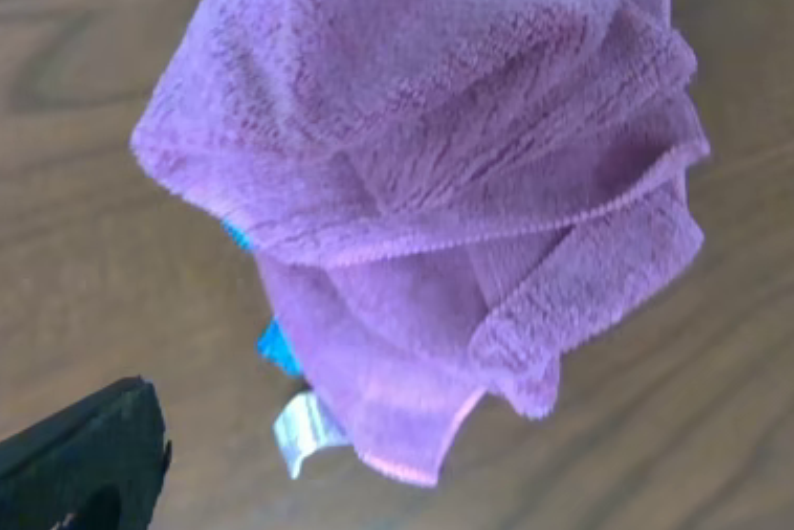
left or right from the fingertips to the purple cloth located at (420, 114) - Left
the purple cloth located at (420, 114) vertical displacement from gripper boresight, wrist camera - Up: 8 millimeters
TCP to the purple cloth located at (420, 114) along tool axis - 116 millimeters
